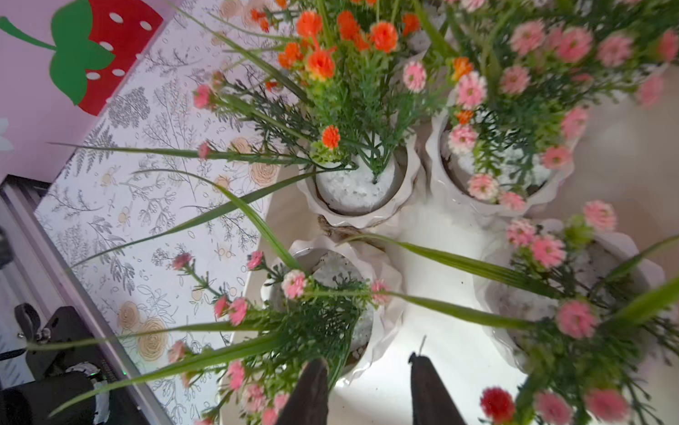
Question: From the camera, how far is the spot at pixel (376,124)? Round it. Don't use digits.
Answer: six inches

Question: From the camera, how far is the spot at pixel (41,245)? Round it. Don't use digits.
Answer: sixteen inches

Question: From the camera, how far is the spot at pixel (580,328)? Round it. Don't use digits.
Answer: four inches

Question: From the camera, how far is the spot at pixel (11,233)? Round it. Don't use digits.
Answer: seventeen inches

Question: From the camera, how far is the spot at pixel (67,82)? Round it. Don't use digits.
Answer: seventeen inches

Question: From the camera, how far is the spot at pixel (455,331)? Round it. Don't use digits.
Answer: nine inches

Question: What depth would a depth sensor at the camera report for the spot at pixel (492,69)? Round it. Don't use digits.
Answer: five inches

